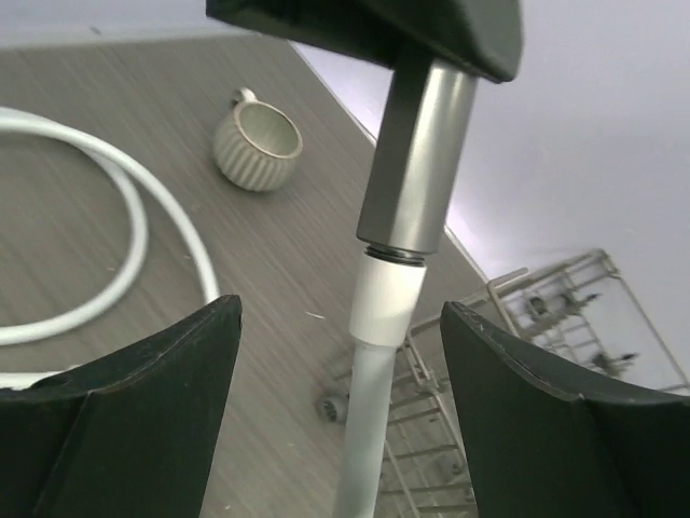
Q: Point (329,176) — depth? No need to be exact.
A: roughly 63 cm
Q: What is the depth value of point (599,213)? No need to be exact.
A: roughly 62 cm
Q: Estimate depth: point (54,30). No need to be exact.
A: roughly 52 cm
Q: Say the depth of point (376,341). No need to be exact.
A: roughly 14 cm
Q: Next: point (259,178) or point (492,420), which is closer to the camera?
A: point (492,420)
